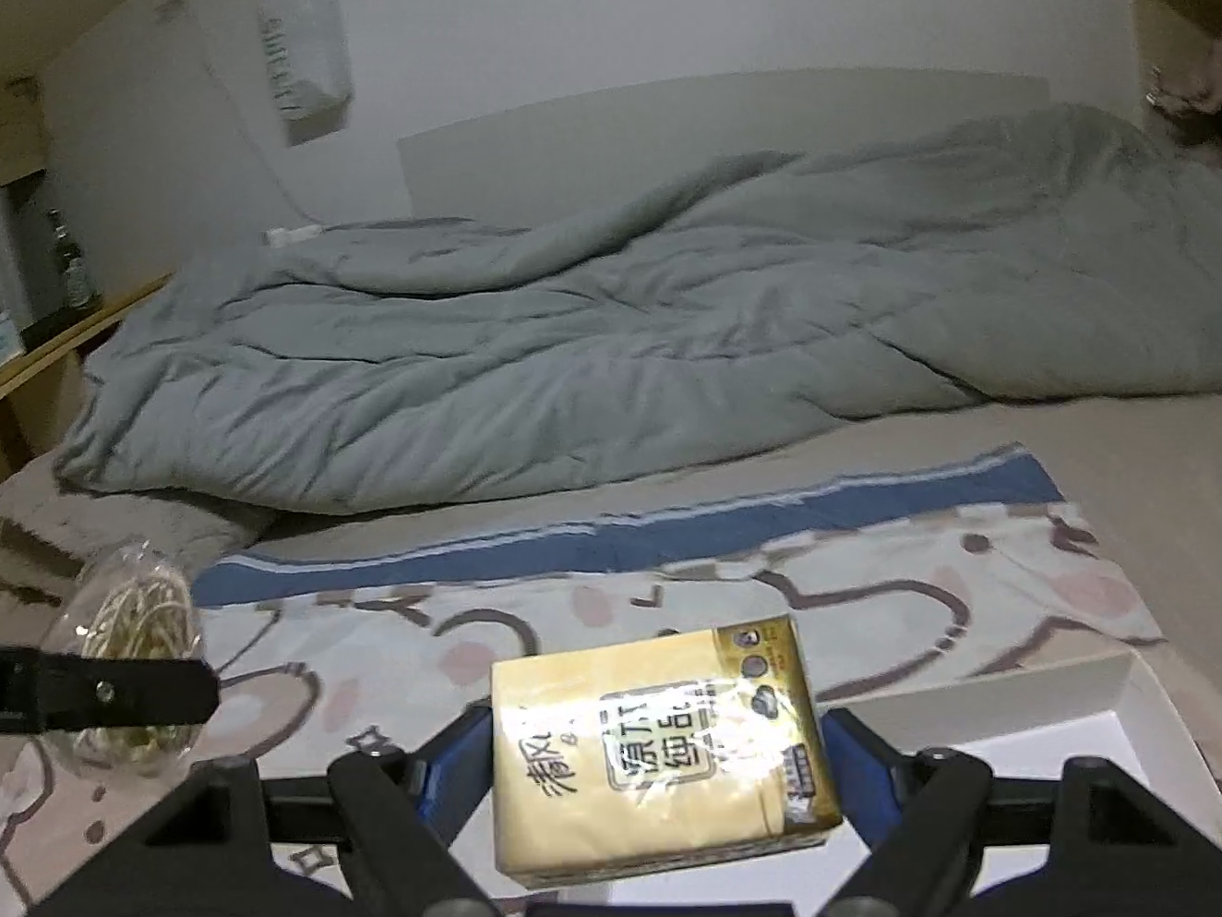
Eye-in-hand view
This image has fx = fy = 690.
What does the yellow tissue pack measure across? Roughly is fine.
6 cm

the yellow tissue pack vs the rumpled grey duvet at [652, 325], which is further away
the rumpled grey duvet

Find the distance between the rumpled grey duvet and the white open box at [1104, 694]. Roughly is fine.
63 cm

